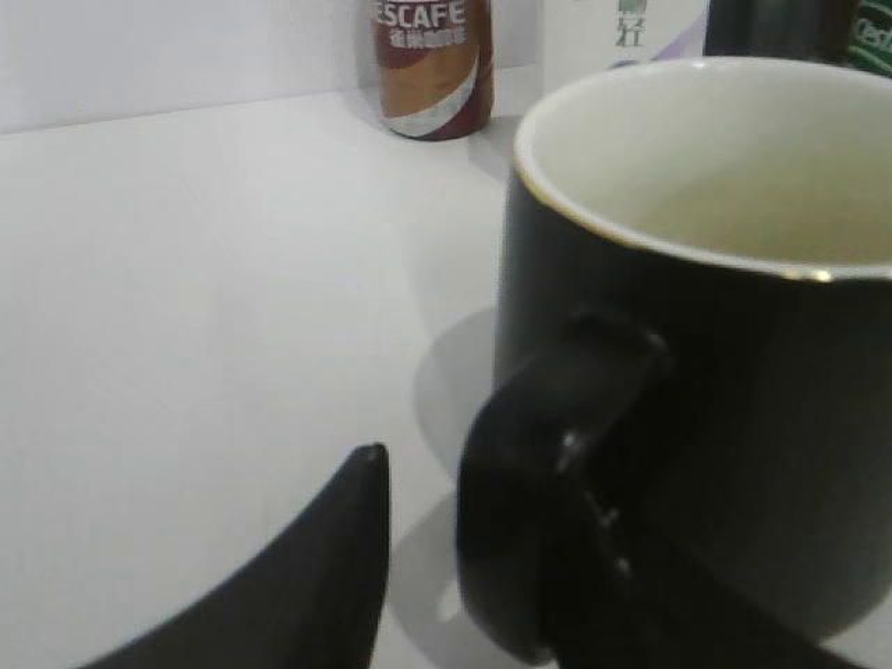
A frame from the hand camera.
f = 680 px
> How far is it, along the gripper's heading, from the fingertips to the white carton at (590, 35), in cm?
Around 15.1 cm forward.
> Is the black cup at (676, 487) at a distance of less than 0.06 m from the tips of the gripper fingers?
Yes.
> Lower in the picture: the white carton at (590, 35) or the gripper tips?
The gripper tips are lower in the picture.
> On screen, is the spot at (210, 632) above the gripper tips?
No.
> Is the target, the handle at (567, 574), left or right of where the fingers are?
My answer: right.
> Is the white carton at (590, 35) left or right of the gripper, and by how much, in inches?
My estimate is 1.8 in right.
